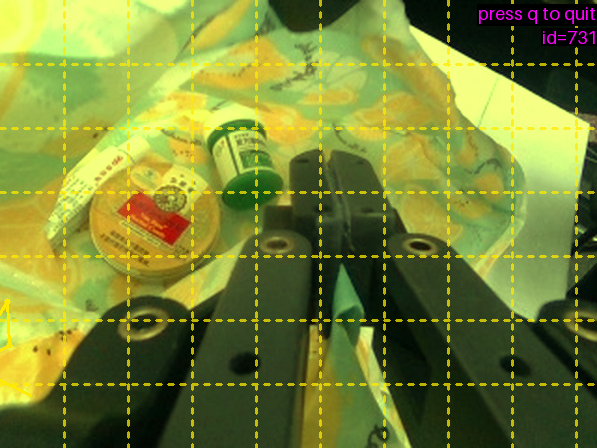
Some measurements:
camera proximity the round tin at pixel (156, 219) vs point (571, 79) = the round tin at pixel (156, 219)
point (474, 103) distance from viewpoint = 38.7 cm
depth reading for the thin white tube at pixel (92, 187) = 21.4 cm
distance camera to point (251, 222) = 25.5 cm
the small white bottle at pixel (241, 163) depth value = 23.3 cm
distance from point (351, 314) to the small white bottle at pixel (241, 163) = 16.1 cm
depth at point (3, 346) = 18.0 cm
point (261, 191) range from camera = 24.5 cm
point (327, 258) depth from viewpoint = 9.0 cm
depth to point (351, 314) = 8.8 cm
